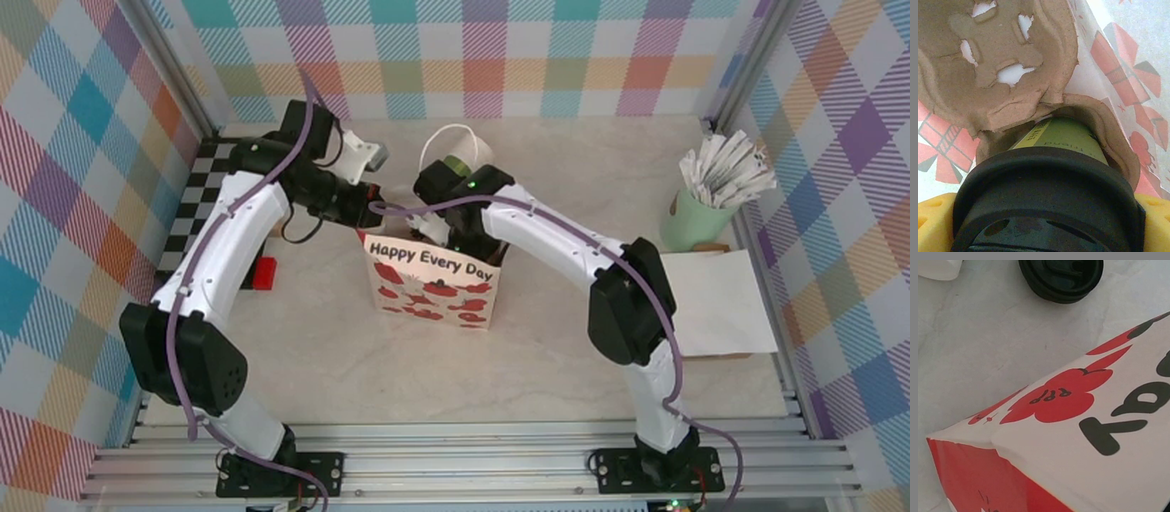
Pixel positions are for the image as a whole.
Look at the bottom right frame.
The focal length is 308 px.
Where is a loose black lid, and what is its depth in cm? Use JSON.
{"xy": [1061, 265], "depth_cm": 32.8}
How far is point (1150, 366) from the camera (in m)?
0.09
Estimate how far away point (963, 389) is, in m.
0.30
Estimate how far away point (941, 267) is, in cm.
26.7
